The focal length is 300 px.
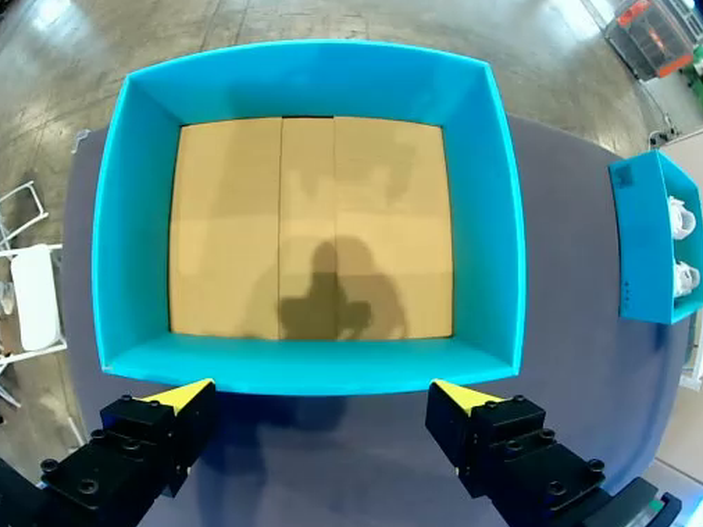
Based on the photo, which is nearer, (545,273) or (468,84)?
(468,84)

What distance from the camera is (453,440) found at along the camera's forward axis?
3.32 inches

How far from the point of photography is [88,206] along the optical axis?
308mm

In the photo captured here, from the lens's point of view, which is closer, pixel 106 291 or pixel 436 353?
pixel 106 291

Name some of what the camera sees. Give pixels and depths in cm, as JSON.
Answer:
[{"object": "empty teal box", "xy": [299, 366], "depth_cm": 24.0}]

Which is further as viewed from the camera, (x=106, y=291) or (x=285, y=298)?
(x=285, y=298)

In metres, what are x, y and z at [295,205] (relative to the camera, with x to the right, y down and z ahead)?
(-0.065, -0.069, 0.336)

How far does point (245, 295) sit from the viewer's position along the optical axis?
0.326m

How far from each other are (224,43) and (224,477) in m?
1.676

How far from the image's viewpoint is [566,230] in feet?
1.253

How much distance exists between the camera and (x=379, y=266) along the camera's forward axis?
34.4cm

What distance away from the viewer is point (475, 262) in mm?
299

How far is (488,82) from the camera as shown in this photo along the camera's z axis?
0.225m

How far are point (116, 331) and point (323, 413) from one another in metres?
0.260

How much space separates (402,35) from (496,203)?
1479mm

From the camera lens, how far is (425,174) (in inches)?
13.93

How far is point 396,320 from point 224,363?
201 millimetres

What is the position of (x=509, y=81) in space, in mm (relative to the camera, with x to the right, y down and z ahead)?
(920, -1030, 1258)
